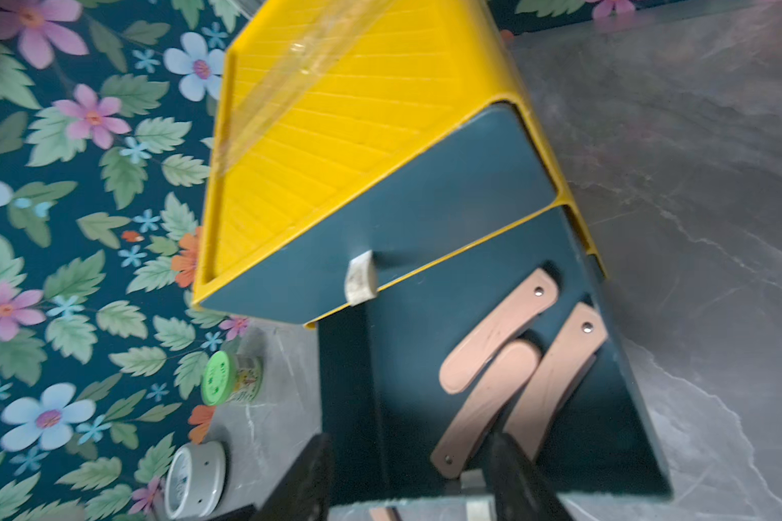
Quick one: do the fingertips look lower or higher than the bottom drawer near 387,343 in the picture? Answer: lower
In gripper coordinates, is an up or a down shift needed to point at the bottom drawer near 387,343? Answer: down
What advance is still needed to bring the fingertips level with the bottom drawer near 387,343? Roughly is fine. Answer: around 15 centimeters
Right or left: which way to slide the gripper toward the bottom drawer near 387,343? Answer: left
